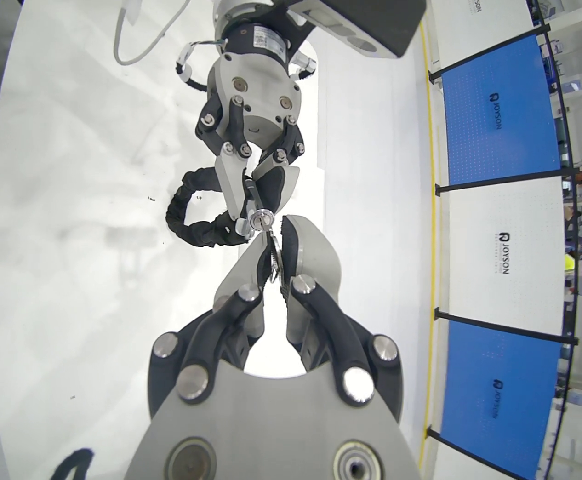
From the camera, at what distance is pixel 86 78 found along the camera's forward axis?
29.2cm

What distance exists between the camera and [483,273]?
2.327 m

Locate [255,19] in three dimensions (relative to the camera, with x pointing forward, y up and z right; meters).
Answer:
(0.158, 0.178, -0.028)

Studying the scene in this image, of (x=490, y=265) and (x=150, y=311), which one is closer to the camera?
(x=150, y=311)

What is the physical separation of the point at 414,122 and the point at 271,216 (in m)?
2.812

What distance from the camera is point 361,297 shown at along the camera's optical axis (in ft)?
5.687

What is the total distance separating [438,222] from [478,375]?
1.748 meters

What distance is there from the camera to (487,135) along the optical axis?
2.163 m

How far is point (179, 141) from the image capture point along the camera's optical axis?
0.385 m

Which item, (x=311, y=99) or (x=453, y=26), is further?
(x=453, y=26)

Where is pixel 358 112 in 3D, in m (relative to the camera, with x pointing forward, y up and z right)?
(1.689, 1.024, 0.537)

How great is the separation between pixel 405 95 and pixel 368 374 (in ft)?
9.389

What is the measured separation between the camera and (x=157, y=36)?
0.342 metres

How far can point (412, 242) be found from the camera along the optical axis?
7.417 ft

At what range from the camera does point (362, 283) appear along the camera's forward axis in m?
1.734

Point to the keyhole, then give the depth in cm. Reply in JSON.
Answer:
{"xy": [262, 222], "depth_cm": 15.5}

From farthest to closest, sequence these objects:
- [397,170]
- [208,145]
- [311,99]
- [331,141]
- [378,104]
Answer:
[397,170] > [378,104] > [331,141] > [311,99] > [208,145]

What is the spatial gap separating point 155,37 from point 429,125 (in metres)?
3.062
